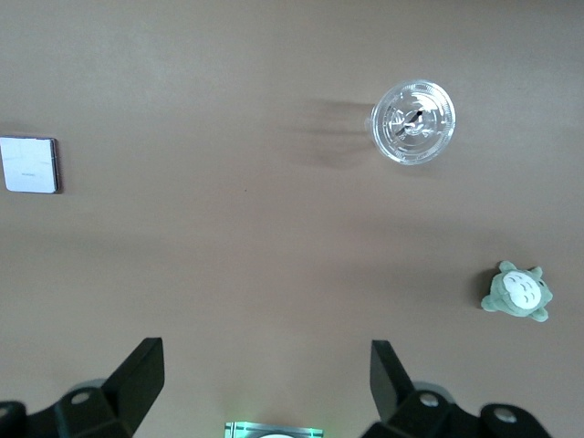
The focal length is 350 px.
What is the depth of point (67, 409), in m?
0.100
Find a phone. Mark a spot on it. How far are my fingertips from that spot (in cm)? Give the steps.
Where the fingertips would meet: pixel (271, 348), depth ~ 16.4 cm
Phone: pixel (28, 164), depth ~ 54.5 cm
Forward = object depth - fingertip depth = 54.5 - 16.4 = 38.1 cm
Right of the fingertips ~ -40.3 cm
Down from the fingertips ~ -14.7 cm
Total distance = sqrt(forward**2 + right**2 + down**2) = sqrt(38.1**2 + (-40.3)**2 + (-14.7)**2) = 57.4 cm
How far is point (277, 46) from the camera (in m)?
0.525
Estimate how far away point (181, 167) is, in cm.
56.7
